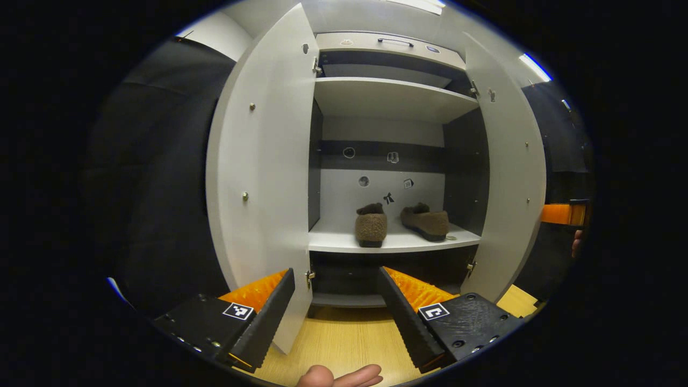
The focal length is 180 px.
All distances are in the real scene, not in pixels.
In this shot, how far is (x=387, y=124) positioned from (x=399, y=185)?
0.891 ft

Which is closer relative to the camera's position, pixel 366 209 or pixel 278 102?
pixel 278 102

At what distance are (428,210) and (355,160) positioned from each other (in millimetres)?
326

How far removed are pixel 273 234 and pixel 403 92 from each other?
0.490m

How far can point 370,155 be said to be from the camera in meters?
0.613

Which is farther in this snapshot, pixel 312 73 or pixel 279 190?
pixel 312 73

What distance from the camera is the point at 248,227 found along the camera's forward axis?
0.146 m

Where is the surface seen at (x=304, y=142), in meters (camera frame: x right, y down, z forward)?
(-0.075, -0.121, 0.318)

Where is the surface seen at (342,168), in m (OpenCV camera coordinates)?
(-0.002, -0.116, 0.622)

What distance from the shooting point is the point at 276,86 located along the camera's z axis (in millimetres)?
163

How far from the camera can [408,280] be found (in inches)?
4.44

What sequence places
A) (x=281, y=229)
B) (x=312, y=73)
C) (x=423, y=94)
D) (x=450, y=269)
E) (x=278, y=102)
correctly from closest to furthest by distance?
1. (x=278, y=102)
2. (x=281, y=229)
3. (x=312, y=73)
4. (x=423, y=94)
5. (x=450, y=269)

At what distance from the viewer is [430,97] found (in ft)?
1.215

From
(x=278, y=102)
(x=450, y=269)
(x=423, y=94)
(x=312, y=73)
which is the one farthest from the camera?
(x=450, y=269)

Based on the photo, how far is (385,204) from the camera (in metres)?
0.627

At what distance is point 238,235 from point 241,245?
0.012 meters

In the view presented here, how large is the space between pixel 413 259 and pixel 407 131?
569 mm

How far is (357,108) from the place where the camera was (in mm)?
515

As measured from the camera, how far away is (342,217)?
2.093 ft

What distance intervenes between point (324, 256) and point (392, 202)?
0.340m

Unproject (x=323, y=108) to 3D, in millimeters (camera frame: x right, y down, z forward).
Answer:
(-65, -341, 514)

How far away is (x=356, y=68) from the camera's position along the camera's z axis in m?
0.426
